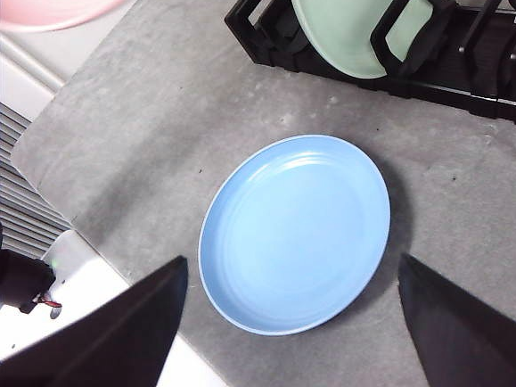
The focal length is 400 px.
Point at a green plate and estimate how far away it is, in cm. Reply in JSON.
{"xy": [356, 12], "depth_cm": 40.4}
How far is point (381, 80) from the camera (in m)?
0.425
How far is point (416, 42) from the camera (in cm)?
42.4
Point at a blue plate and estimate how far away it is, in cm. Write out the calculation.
Position in the image: (295, 231)
Endpoints: (237, 327), (351, 144)
Apparent size = √((351 − 237)² + (327 − 144)²) = 216 px
Actual size ≈ 19.5 cm
Distance from the camera = focal length × actual size ÷ apparent size = 400 × 19.5 ÷ 216 = 36.1 cm
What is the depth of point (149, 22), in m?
0.786
